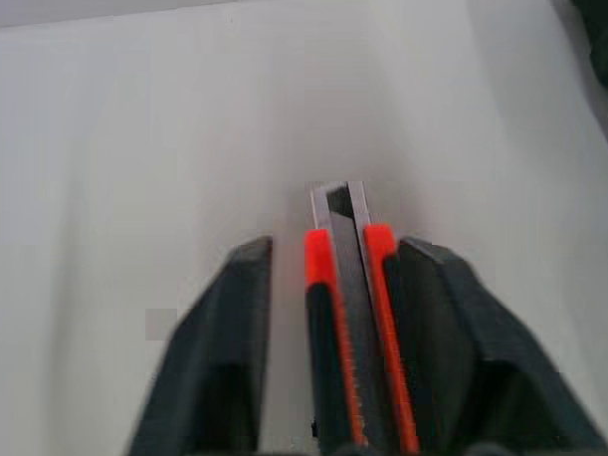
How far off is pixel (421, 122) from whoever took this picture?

~0.153 m

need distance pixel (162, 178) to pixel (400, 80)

~0.103 m

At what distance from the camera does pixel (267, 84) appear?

~0.165 m

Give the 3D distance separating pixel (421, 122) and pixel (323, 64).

~0.050 m

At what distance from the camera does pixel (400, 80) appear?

~0.163 m

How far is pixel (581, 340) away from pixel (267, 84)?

~0.143 m

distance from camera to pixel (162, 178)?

~0.147 m

